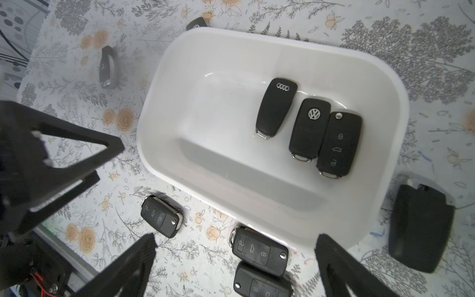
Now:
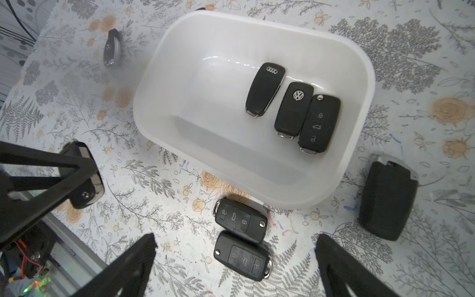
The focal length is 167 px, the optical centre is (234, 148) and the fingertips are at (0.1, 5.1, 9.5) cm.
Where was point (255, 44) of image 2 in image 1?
[263, 60]
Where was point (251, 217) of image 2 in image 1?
[271, 249]
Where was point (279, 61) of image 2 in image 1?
[290, 75]
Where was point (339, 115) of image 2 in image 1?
[361, 135]
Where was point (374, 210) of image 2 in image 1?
[405, 238]
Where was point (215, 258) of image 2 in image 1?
[236, 291]
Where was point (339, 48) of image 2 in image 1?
[363, 65]
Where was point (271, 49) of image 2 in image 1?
[281, 65]
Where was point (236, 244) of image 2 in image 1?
[257, 278]
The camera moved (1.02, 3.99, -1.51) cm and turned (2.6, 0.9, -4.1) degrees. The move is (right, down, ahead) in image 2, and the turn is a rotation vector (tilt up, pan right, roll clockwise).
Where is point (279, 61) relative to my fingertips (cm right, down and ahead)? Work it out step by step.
Match in image 1: (290, 75)
Lens distortion: small
Without the rotation = (290, 75) rotated by (-2.6, -0.9, 4.1) degrees = (291, 88)
Disparity in y = 88 - 61 = 27 px
Pixels from centre = 88 - 148 = -60 px
Depth = (focal length × move down - pixels from centre × move ahead) / disparity = (167 × 3.99 - (-60) × (-1.51)) / 27 = (666.33 - 90.6) / 27 = 575.73 / 27 = 21.3 cm
Right of the camera ≈ 5.7 cm
Down from the camera ≈ -10.4 cm
From the fingertips = (right, down, depth) - fingertips = (5.7, -10.4, 21.3) - (0.1, 5.1, 9.5) = (5.6, -15.5, 11.8) cm
Between the fingers? no
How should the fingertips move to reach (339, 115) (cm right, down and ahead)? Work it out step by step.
Match in image 1: (361, 135)
Lens distortion: small
Without the rotation = (361, 135) rotated by (-2.6, -0.9, 4.1) degrees = (357, 152)
Disparity in y = 152 - 115 = 37 px
Pixels from centre = 152 - 148 = 4 px
Depth = (focal length × move down - pixels from centre × move ahead) / disparity = (167 × 3.99 - 4 × (-1.51)) / 37 = (666.33 - (-6.04)) / 37 = 672.37 / 37 = 18.2 cm
Right of the camera ≈ 11.4 cm
Down from the camera ≈ -3.4 cm
From the fingertips = (right, down, depth) - fingertips = (11.4, -3.4, 18.2) - (0.1, 5.1, 9.5) = (11.3, -8.5, 8.7) cm
Between the fingers? no
